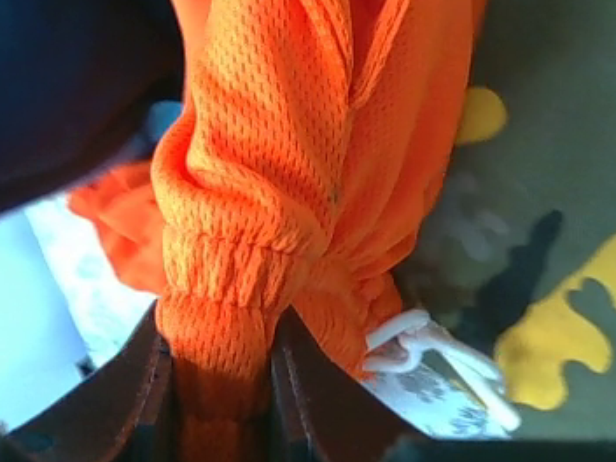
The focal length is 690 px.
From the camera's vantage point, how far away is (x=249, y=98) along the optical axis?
0.368 feet

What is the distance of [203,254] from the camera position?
11.2 centimetres

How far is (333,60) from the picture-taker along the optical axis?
11.8cm

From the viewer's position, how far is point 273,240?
0.113 m

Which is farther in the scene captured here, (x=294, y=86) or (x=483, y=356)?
(x=483, y=356)

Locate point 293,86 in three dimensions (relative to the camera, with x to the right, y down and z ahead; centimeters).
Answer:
(-0.3, -2.4, 11.4)

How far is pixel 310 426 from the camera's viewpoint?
7.9 cm

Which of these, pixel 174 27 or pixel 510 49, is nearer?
pixel 510 49

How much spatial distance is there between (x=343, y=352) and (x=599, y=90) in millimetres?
115

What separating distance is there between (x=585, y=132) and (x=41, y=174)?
8.79 inches

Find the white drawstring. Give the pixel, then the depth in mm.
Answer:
(476, 385), 288 mm

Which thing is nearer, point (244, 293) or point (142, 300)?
point (244, 293)

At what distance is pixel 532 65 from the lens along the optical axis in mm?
223

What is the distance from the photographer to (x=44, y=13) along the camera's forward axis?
0.289 meters

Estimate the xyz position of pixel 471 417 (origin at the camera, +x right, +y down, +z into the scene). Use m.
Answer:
(0.085, 0.098, 0.373)

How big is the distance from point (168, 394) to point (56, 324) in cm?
84.5

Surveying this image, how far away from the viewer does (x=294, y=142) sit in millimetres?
114

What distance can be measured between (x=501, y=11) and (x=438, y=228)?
0.094 meters
